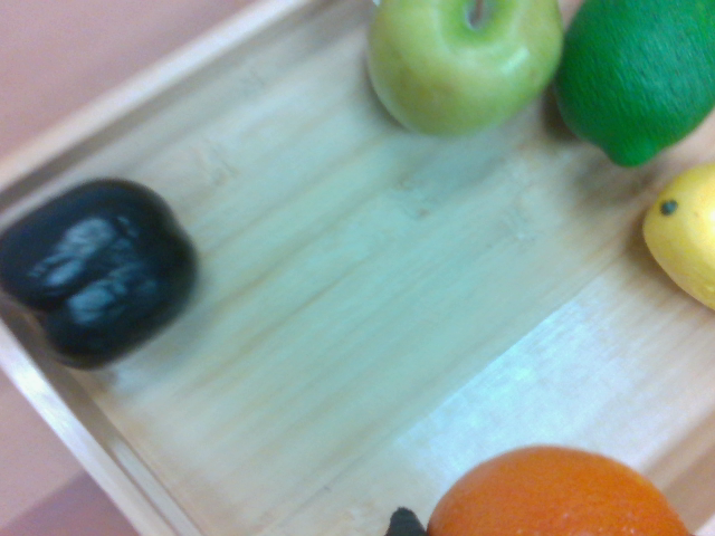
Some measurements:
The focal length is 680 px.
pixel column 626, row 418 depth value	29.1 cm
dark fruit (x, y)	column 95, row 269
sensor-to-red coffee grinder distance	not in frame
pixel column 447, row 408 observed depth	27.4 cm
